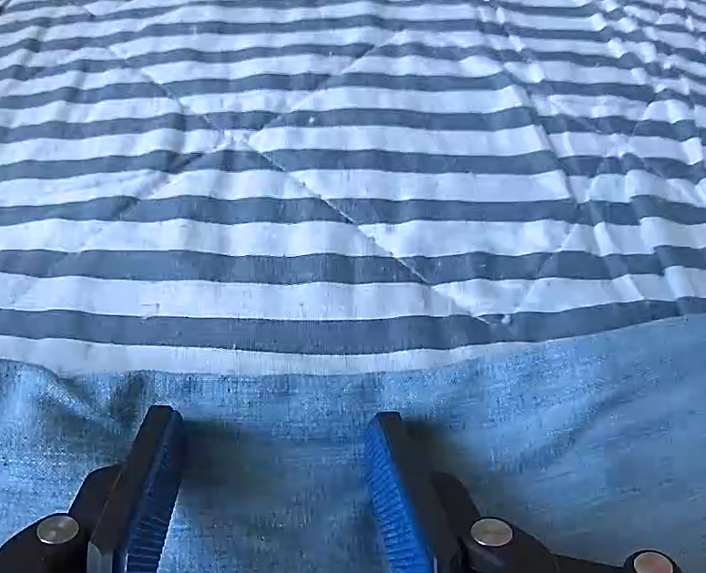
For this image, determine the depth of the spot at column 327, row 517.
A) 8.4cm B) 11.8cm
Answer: B
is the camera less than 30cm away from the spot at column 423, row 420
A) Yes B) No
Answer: A
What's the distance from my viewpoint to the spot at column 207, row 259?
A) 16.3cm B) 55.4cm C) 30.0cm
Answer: A
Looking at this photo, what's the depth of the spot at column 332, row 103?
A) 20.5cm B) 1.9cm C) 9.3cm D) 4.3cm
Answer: A
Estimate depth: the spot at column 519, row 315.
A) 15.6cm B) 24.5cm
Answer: A
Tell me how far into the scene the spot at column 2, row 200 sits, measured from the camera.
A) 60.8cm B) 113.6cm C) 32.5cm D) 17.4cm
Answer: D
